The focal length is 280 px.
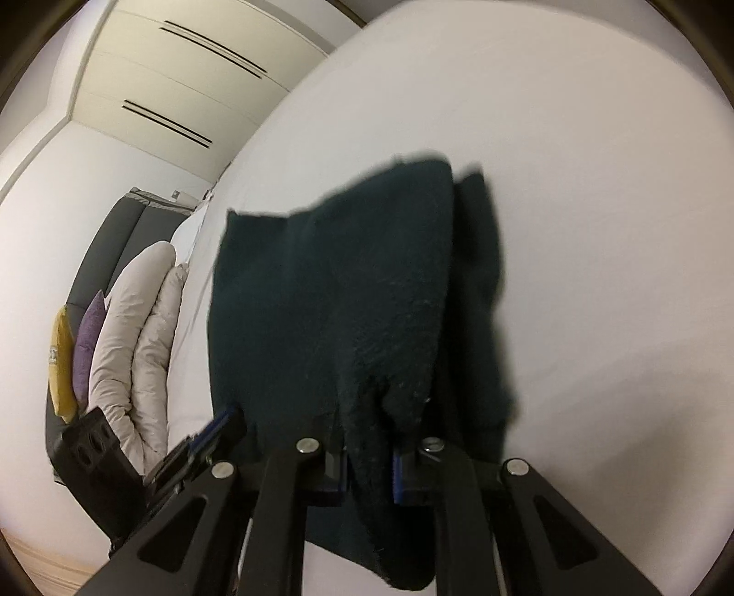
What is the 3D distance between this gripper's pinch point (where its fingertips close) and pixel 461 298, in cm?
6.4

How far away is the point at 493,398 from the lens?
114mm

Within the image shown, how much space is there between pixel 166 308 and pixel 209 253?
0.884ft

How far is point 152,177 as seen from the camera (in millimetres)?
1647

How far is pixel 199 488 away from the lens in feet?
0.179

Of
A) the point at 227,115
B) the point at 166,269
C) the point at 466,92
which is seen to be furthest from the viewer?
the point at 227,115

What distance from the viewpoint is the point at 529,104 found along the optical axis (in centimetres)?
13.9

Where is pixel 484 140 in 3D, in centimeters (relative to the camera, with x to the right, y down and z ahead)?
(8.4, -12.9, 16.2)

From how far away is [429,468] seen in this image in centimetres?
7.4

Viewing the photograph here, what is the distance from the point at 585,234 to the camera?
0.341 feet

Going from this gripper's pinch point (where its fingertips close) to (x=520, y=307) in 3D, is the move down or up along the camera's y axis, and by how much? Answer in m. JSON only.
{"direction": "up", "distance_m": 0.041}

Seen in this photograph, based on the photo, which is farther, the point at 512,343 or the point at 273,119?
the point at 273,119

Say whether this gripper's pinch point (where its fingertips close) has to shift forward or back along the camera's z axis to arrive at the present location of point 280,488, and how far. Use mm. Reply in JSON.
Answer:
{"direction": "back", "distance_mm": 72}

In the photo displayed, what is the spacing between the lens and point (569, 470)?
82mm

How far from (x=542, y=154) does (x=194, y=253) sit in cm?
122.8

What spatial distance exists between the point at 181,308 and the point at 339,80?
836mm

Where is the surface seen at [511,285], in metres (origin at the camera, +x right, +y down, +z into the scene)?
(0.072, -0.016, 0.128)

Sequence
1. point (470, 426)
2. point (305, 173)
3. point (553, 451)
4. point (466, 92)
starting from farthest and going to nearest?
point (305, 173)
point (466, 92)
point (470, 426)
point (553, 451)

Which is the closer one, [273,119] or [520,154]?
[520,154]

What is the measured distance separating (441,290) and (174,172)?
2763mm

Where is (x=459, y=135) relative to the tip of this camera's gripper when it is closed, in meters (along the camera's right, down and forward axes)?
(0.071, -0.180, 0.051)

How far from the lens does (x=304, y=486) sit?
6.5 cm

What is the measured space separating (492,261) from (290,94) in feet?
4.410

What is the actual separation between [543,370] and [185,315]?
87.7 centimetres

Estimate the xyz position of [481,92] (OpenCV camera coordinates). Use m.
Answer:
(0.101, -0.200, 0.175)

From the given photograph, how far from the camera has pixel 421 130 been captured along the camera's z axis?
0.214 metres

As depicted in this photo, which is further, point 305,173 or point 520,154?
point 305,173
